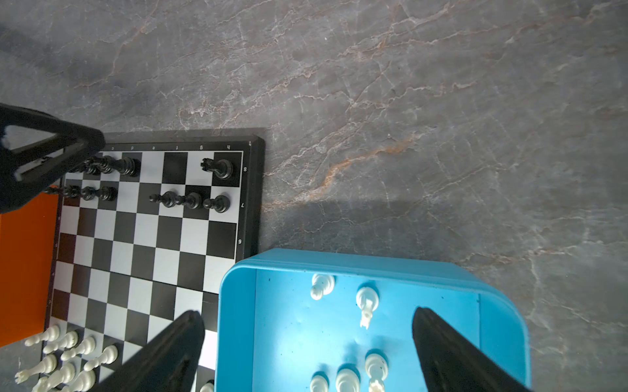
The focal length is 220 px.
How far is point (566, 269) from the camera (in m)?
0.15
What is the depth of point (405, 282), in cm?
12.5
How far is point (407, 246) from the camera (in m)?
0.18
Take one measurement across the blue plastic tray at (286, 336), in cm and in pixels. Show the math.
Physical span ~ 18.0 cm
Opposite edges: (218, 320), (523, 320)
Span in the image = 523 - 218 = 305 px
